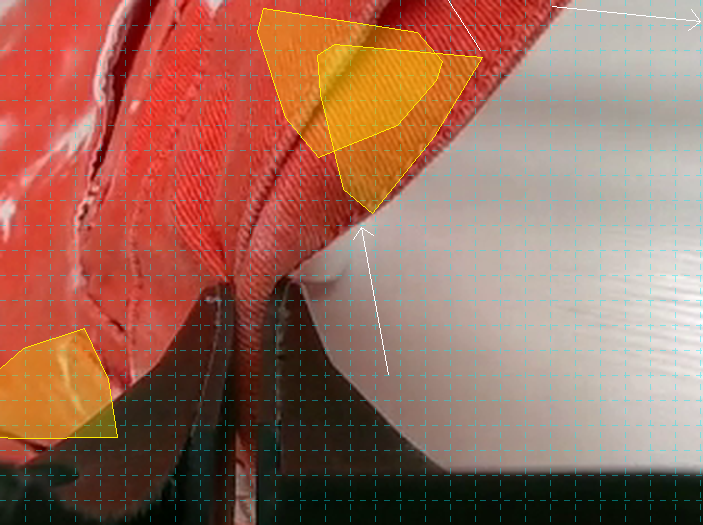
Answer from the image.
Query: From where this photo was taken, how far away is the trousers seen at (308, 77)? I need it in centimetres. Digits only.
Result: 14.9
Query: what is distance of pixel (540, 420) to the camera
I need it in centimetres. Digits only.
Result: 36.7
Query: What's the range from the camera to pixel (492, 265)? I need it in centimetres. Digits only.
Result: 39.1
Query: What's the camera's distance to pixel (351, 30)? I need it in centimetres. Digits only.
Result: 14.9
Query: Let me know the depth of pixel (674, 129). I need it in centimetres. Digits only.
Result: 38.4
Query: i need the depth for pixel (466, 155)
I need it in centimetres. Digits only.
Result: 41.0
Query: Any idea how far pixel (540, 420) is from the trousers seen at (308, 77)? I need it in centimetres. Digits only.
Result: 25.1
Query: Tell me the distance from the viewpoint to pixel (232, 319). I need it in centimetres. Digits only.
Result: 12.7
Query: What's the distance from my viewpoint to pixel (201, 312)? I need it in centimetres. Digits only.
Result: 12.7
